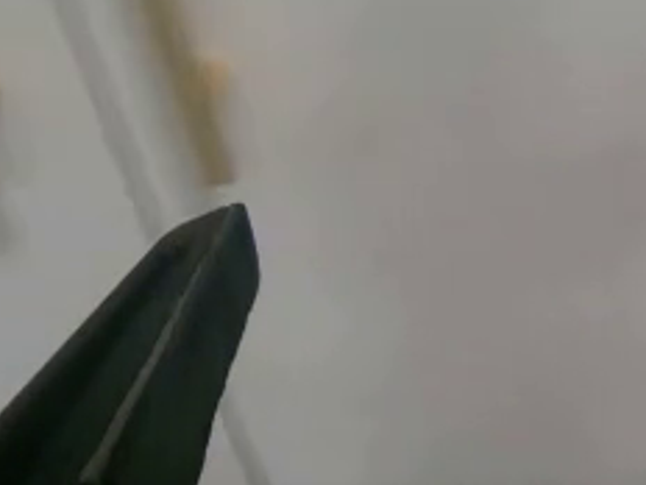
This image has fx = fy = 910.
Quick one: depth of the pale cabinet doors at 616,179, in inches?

12.4 inches.

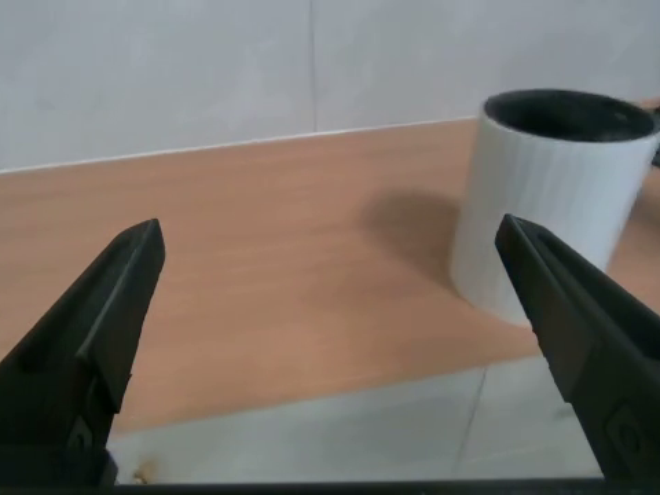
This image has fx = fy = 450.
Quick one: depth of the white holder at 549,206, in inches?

15.6 inches.

